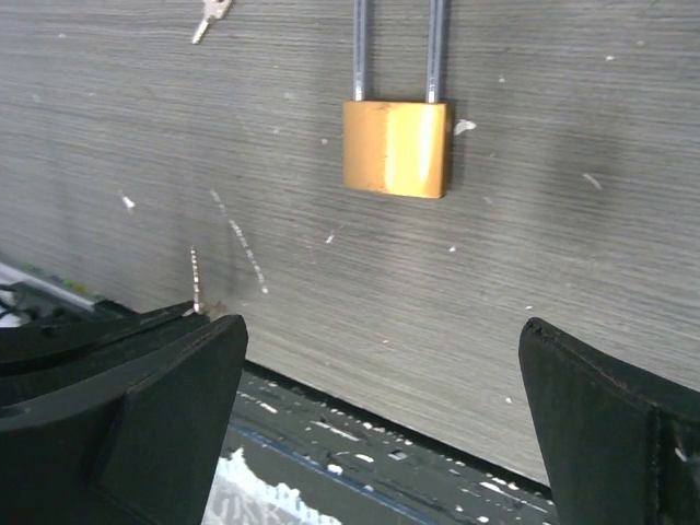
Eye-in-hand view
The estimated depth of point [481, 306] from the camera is 251 mm.
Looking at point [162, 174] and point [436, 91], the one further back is point [162, 174].
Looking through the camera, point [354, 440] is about 335 mm away.
